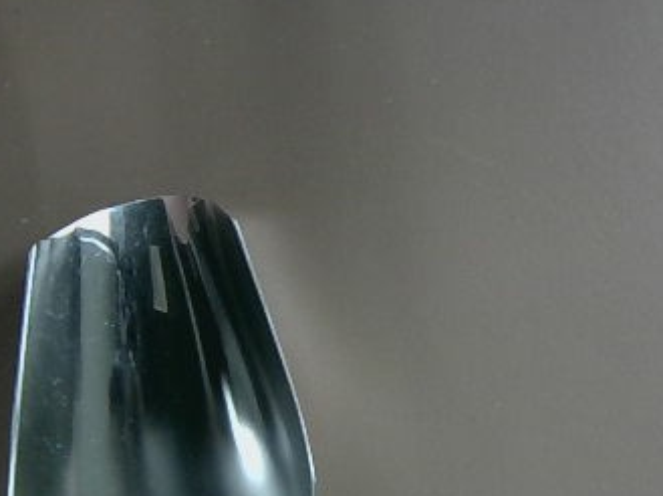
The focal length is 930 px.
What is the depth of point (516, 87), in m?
0.324
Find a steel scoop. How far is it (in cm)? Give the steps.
Position in the image: (158, 426)
Edge pixels: (9, 472), (313, 472)
Span in pixels = 313 − 9 = 304 px
Real span ≈ 9.8 cm
Distance = focal length × real span ÷ span in pixels = 930 × 9.8 ÷ 304 = 30.0 cm
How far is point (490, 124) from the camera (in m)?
0.324
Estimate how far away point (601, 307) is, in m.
0.326
